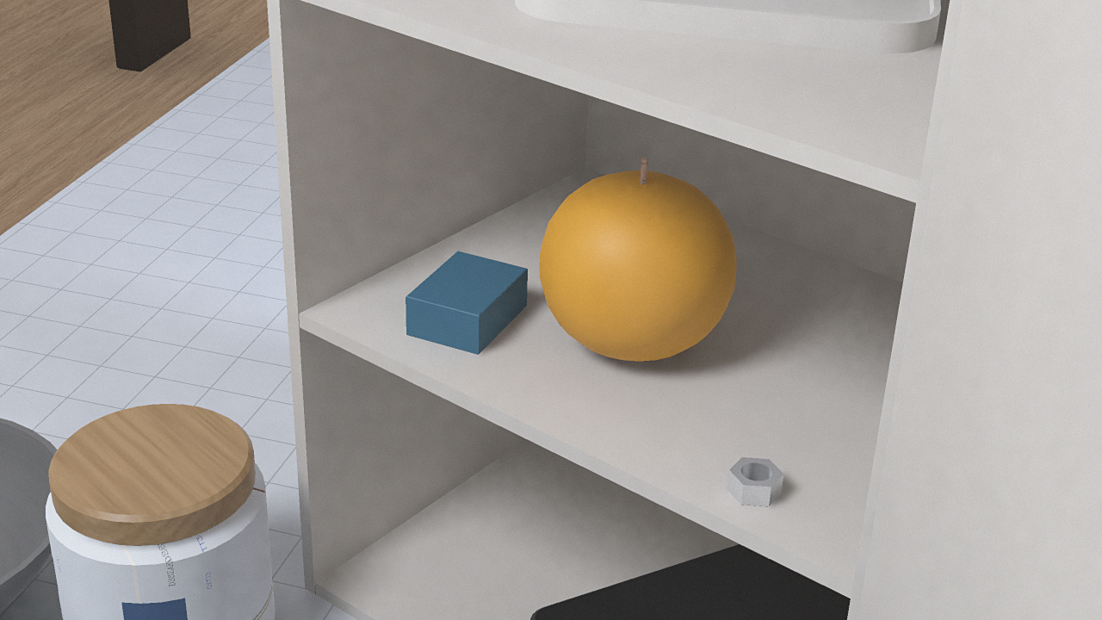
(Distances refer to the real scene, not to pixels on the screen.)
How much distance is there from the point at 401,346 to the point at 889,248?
21.4 centimetres

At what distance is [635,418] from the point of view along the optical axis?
56.3 centimetres

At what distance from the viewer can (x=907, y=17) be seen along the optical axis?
0.523 metres

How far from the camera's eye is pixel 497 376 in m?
0.585

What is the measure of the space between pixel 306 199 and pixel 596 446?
0.154 m

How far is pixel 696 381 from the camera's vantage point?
58.6 centimetres

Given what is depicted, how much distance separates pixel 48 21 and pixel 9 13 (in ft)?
0.383

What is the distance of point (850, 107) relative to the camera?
461mm

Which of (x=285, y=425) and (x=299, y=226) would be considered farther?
(x=285, y=425)

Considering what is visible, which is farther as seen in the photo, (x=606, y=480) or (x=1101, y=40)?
(x=606, y=480)

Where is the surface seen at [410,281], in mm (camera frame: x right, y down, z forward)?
(-59, -12, 647)

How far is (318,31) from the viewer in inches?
22.66

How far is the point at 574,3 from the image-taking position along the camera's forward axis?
1.683ft

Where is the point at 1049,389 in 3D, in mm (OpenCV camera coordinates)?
(103, 17, 320)

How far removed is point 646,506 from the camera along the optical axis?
0.747 meters

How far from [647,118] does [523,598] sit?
0.226 metres

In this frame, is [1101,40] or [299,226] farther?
[299,226]
